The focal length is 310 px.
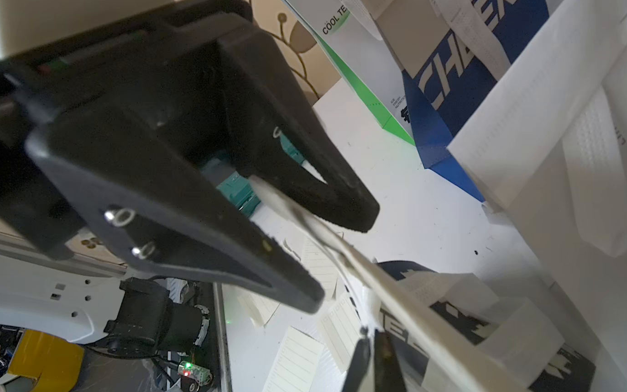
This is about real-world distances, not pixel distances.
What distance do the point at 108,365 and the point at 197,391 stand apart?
0.32m

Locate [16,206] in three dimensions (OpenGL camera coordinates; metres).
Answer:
(-0.090, -0.002, -0.114)

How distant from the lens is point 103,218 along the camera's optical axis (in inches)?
4.21

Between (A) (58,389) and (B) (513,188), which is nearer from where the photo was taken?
(B) (513,188)

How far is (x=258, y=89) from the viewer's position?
119 mm

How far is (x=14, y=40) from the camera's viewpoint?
104mm

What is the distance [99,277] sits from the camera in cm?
46.9

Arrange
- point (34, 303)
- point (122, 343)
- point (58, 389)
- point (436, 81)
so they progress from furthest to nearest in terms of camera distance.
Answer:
point (58, 389), point (122, 343), point (34, 303), point (436, 81)

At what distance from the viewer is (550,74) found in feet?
0.35

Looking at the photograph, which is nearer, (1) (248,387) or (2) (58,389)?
(1) (248,387)

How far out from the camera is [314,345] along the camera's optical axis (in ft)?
1.32

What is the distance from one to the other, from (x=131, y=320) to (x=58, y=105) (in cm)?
45.9

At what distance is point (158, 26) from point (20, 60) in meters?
0.04

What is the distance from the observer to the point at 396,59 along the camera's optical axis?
0.20 metres

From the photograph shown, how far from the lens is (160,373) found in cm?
54.5

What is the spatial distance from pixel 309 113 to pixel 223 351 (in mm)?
479

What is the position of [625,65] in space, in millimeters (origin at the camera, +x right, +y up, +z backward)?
(135, 53, -109)

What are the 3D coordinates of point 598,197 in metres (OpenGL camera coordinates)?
(0.131, -0.001, -0.120)

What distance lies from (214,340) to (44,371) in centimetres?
42.2

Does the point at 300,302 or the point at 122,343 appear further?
the point at 122,343

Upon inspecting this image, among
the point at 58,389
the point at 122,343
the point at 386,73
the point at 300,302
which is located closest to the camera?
the point at 300,302

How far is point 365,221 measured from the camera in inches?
4.64

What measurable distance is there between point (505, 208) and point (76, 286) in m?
0.50
